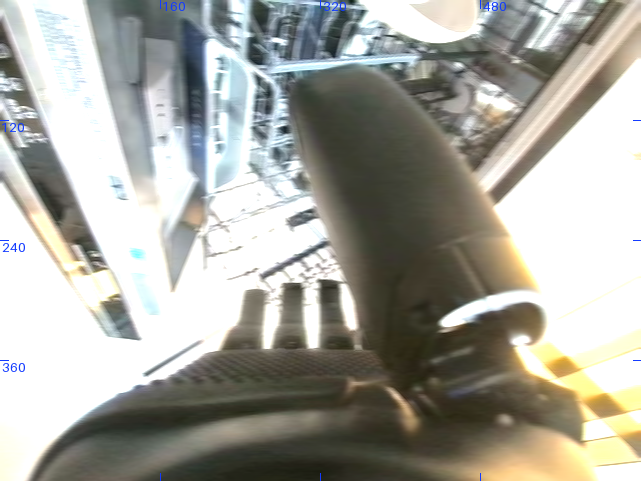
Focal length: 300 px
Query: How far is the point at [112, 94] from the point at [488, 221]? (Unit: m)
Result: 0.238 m
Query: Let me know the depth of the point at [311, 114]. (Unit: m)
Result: 0.083 m
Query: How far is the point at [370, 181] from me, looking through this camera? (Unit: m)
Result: 0.065 m
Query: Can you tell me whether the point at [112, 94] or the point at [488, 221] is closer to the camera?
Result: The point at [488, 221]
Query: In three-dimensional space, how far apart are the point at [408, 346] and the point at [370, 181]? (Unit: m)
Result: 0.034 m
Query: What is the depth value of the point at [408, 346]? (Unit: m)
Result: 0.052 m
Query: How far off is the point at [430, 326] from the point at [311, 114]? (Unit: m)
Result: 0.062 m
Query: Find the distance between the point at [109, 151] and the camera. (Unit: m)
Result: 0.221 m
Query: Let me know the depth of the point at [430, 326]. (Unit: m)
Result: 0.050 m
